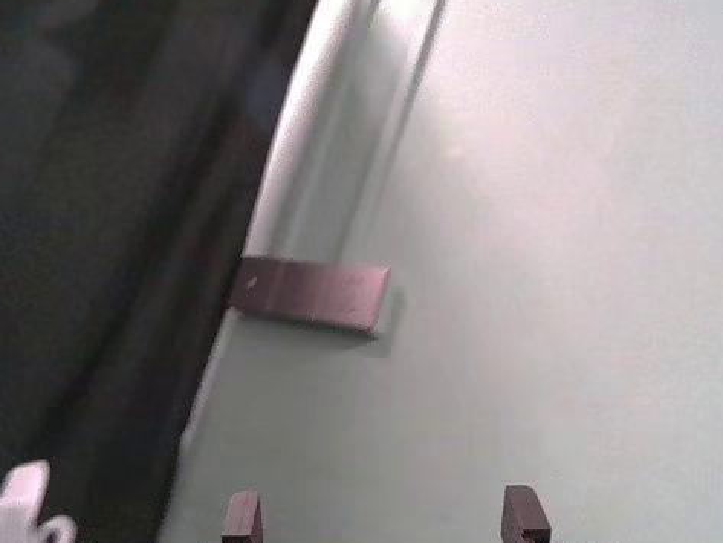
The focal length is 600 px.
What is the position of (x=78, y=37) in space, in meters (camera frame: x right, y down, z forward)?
(-0.377, -0.312, 0.792)

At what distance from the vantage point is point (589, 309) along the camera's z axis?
0.72 metres

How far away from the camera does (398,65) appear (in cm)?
100.6

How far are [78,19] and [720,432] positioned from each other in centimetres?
91.1

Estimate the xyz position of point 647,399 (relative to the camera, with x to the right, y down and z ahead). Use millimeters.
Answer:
(309, 140, 656)

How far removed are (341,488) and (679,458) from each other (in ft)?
1.29

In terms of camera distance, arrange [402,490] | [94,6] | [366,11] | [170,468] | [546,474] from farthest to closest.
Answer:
[366,11]
[170,468]
[94,6]
[402,490]
[546,474]

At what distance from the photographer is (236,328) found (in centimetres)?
95.4

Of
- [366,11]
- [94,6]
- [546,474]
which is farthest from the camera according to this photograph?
[366,11]

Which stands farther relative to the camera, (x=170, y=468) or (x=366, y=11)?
(x=366, y=11)

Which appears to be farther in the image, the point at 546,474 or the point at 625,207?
the point at 625,207

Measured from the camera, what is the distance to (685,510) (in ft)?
1.98

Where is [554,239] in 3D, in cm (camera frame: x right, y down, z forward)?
(24.4, -4.0, 77.3)

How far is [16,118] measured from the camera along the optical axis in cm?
73.8

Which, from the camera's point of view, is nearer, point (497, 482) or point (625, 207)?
point (497, 482)

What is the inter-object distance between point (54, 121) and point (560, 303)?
2.249ft

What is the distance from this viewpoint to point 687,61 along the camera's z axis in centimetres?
78.7

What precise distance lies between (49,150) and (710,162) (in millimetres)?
821

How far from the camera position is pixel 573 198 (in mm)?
783

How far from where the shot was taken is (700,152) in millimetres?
736

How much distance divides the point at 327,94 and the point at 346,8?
192 mm

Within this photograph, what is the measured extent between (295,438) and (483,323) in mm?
303

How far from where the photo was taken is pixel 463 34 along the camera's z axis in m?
0.97
